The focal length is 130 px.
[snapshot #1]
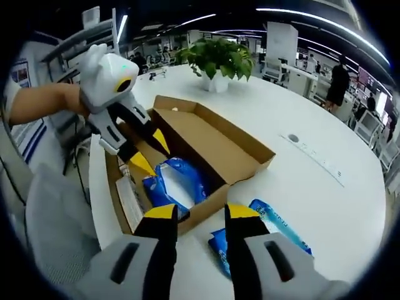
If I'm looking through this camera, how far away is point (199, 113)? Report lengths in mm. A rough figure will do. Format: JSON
{"estimate_mm": 422}
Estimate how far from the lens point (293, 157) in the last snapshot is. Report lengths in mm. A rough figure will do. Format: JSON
{"estimate_mm": 298}
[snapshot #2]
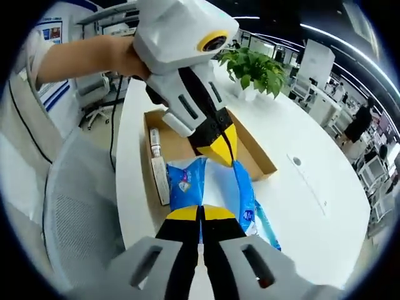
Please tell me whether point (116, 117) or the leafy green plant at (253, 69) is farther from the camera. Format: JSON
{"estimate": "point (116, 117)"}
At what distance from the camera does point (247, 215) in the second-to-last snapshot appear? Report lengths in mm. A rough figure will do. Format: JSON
{"estimate_mm": 82}
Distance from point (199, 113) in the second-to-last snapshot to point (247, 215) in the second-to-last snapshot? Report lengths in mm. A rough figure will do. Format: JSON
{"estimate_mm": 377}
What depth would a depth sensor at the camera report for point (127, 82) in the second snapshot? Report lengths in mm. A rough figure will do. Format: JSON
{"estimate_mm": 2044}
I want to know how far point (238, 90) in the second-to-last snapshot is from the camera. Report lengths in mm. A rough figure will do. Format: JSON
{"estimate_mm": 651}
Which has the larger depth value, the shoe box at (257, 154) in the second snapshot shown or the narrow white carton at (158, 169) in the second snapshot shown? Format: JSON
{"estimate": "shoe box"}
